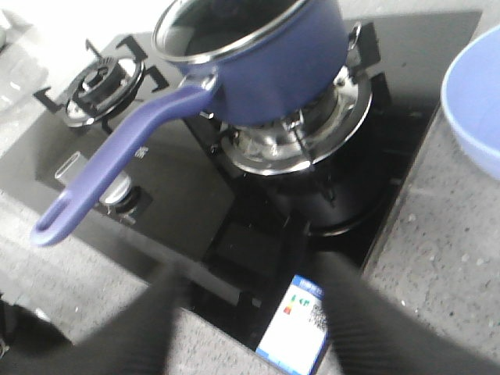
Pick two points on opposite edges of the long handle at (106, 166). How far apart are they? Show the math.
Real span ≈ 16.7 cm
Edge pixels: (31, 238), (200, 80)
Apparent span = sqrt((200 - 31)^2 + (238 - 80)^2) = 231 px
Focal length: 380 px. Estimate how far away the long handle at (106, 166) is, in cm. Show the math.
Distance from the camera = focal length * real span / apparent span = 380 * 16.7 / 231 = 27.5 cm
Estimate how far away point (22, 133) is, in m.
0.765
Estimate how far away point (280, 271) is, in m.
0.328
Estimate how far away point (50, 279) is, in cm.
46.0
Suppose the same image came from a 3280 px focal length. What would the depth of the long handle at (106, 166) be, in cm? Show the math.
Distance from the camera = focal length * real span / apparent span = 3280 * 16.7 / 231 = 237.1 cm
